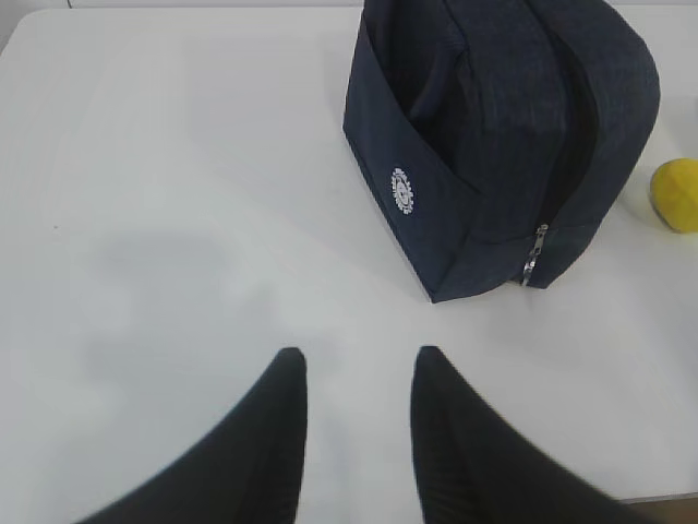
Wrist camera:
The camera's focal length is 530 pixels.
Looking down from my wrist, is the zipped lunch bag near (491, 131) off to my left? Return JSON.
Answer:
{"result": false}
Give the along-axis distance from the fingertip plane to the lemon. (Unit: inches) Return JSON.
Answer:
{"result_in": 11.7}
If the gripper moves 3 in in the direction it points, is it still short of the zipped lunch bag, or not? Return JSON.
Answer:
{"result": true}
